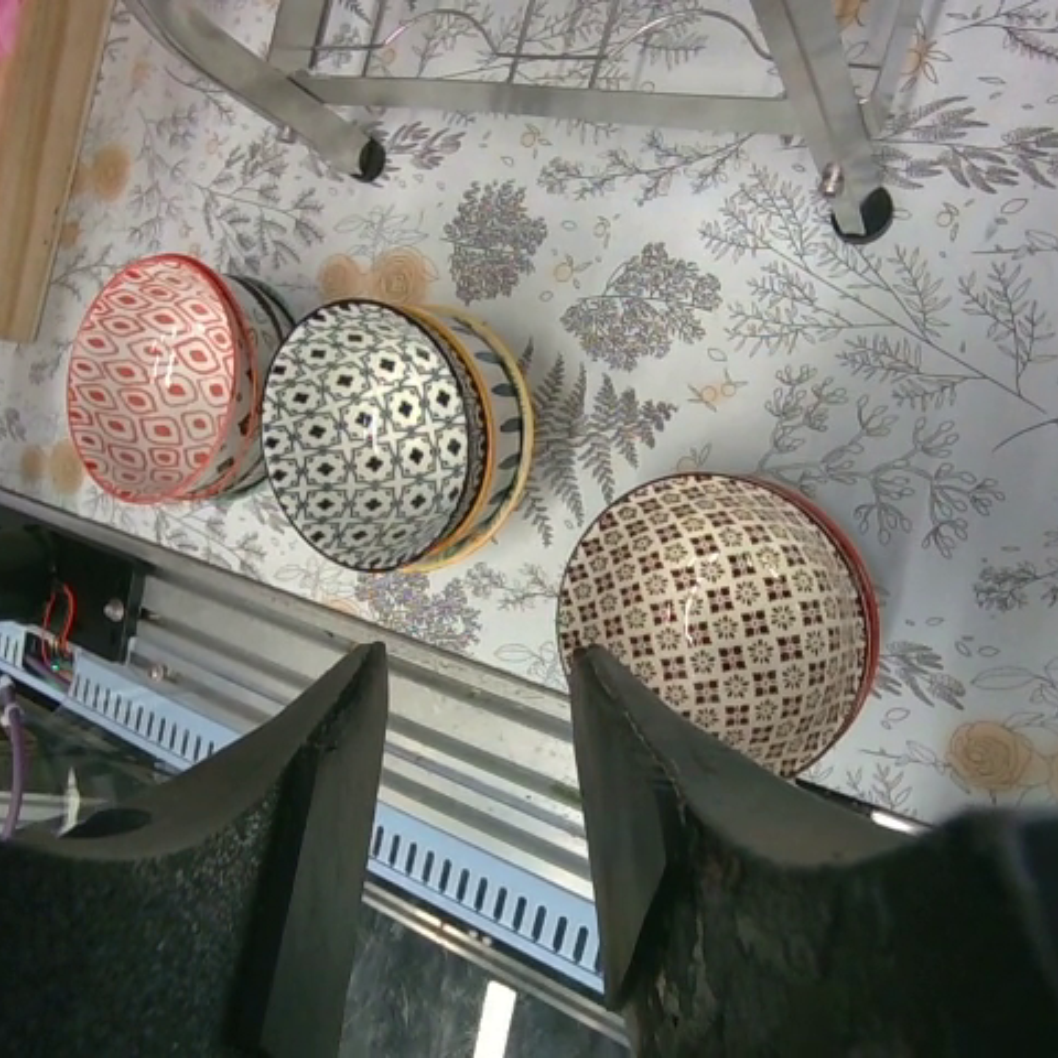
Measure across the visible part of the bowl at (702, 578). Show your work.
Actual size ≈ 11.3 cm
Edge pixels: (584, 534), (872, 678)
Size in the image = √((872 - 584)² + (678 - 534)²) = 322 px
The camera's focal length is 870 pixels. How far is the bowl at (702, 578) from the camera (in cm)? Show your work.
Distance = focal length · actual size / size in the image = 870 · 11.3 / 322 = 30.5 cm
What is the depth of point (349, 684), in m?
0.114
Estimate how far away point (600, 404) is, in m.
0.410
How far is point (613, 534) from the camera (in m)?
0.327
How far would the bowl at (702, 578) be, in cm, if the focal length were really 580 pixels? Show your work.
Distance = focal length · actual size / size in the image = 580 · 11.3 / 322 = 20.4 cm
